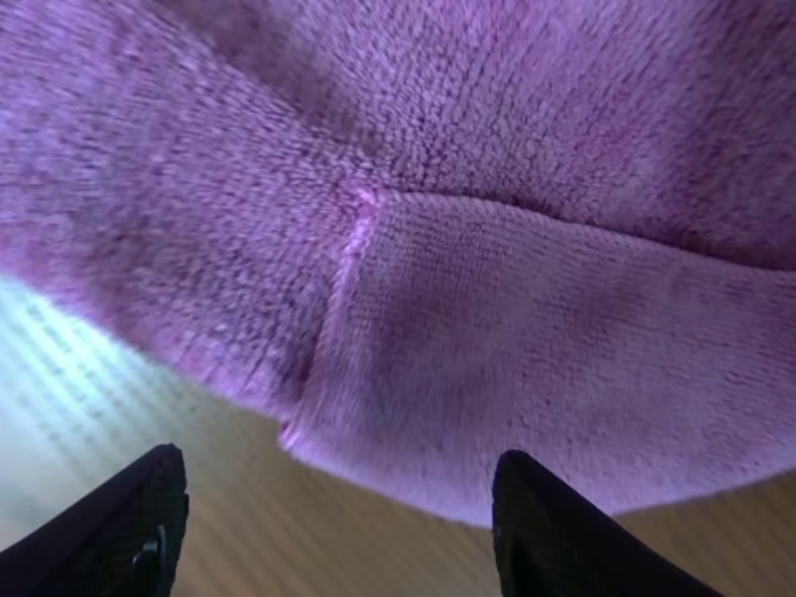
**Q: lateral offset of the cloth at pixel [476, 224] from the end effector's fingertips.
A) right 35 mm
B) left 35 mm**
A

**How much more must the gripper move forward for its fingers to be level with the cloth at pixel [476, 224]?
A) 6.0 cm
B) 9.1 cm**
A

